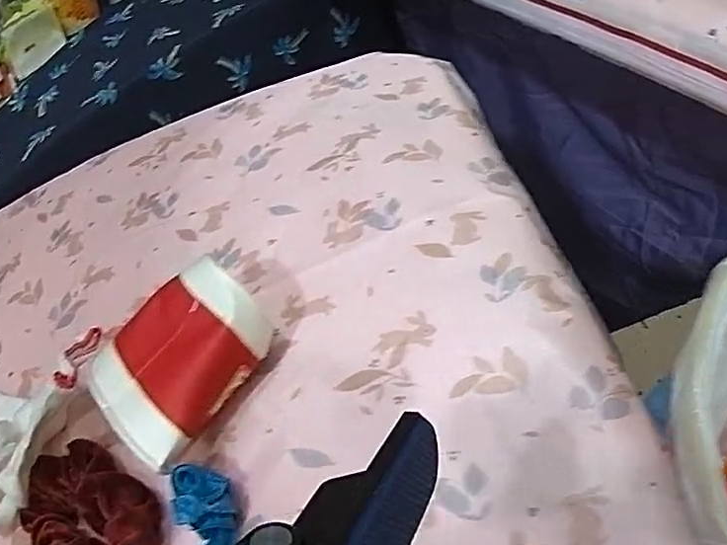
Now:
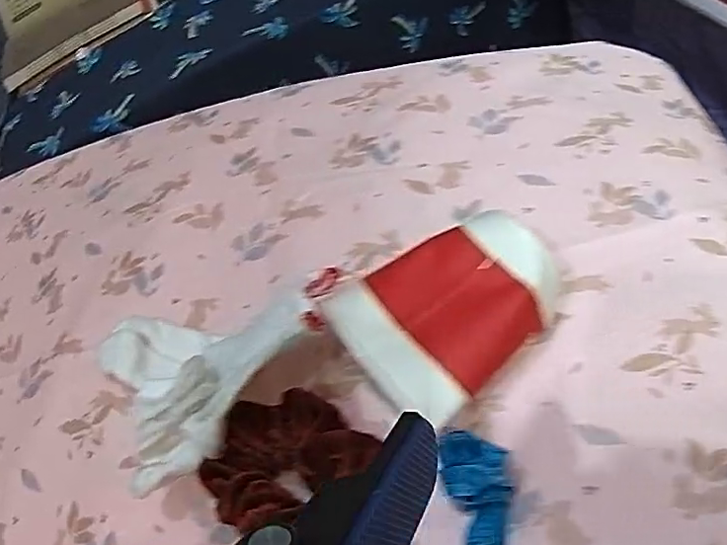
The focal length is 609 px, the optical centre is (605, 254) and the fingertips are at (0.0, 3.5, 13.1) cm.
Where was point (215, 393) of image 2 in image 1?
[14, 452]
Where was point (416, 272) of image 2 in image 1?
[147, 322]
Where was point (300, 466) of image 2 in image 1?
[79, 506]
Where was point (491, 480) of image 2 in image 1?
[205, 508]
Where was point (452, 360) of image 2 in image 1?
[168, 402]
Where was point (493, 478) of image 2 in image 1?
[206, 506]
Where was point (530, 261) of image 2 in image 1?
[227, 298]
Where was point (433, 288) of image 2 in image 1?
[157, 336]
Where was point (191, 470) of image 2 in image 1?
[12, 520]
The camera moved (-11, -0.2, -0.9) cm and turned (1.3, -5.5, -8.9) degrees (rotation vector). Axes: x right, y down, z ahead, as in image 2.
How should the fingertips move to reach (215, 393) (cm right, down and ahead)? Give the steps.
Same point in image 1: (14, 452)
Lens distortion: too large to triangulate
Depth by eye ≈ 19.7 cm
Right of the camera ≈ -15.2 cm
Down from the camera ≈ 5.4 cm
Offset = (right, down, depth) - fingertips = (-15.2, 5.4, 19.7) - (0.0, 3.5, 13.1) = (-15.2, 1.9, 6.6) cm
Would closing now pinch that exact spot? no
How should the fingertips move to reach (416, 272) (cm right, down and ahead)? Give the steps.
Same point in image 1: (147, 322)
Lens distortion: too large to triangulate
Depth by eye ≈ 24.5 cm
Right of the camera ≈ -7.9 cm
Down from the camera ≈ 0.7 cm
Offset = (right, down, depth) - fingertips = (-7.9, 0.7, 24.5) - (0.0, 3.5, 13.1) = (-7.9, -2.8, 11.4) cm
Would closing now pinch that exact spot? no
